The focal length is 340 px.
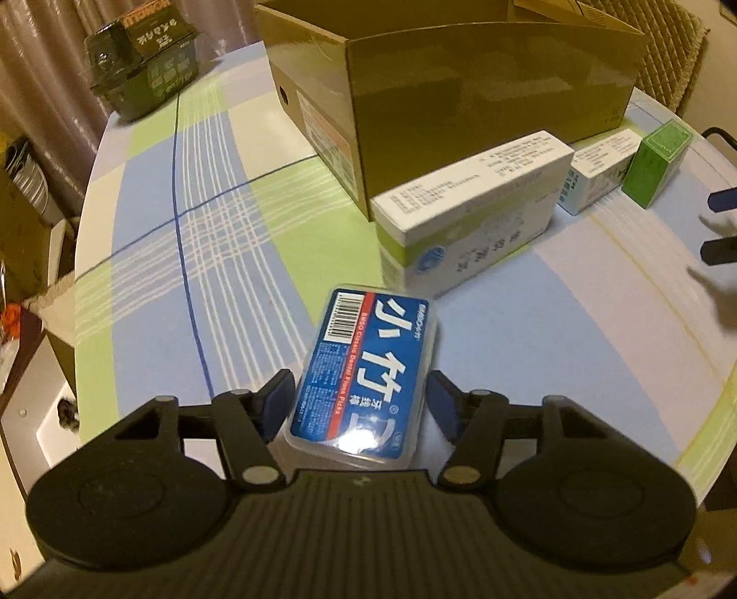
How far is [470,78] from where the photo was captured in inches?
6.45

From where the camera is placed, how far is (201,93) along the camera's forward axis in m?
0.406

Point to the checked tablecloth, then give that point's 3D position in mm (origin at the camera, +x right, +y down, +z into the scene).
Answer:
(193, 258), at (-127, -26, 236)

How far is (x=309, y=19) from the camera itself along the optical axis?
0.849 feet

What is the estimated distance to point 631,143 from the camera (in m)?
0.205

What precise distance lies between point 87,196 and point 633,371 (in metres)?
0.552

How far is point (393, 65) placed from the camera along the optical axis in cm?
14.2

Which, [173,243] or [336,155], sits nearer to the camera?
[336,155]

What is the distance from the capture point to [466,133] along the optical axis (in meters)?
0.200

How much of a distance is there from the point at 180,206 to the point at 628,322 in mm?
360

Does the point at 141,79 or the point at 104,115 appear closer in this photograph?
the point at 141,79

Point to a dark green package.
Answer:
(142, 69)

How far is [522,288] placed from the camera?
0.628ft

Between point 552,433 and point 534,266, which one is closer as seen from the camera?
point 552,433

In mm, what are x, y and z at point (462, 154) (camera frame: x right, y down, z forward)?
(69, -95, 214)

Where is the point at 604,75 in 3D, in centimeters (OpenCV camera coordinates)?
(21.4, -19.2, 19.8)

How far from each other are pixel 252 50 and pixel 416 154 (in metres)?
0.514

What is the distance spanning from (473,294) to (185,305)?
188mm

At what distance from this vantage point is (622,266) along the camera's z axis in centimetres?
19.0
